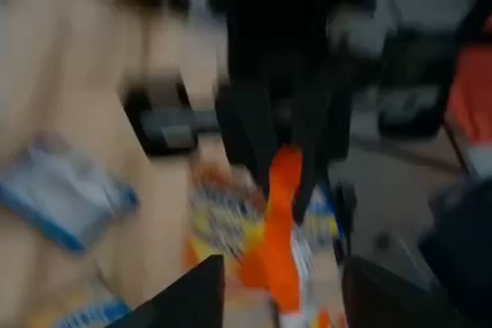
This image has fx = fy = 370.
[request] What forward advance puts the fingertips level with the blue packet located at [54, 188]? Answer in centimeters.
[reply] 33.7
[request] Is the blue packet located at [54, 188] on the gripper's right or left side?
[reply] left
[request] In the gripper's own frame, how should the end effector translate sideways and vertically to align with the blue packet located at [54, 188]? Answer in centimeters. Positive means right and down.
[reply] (-25.7, 7.3)
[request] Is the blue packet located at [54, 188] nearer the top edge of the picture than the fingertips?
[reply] yes
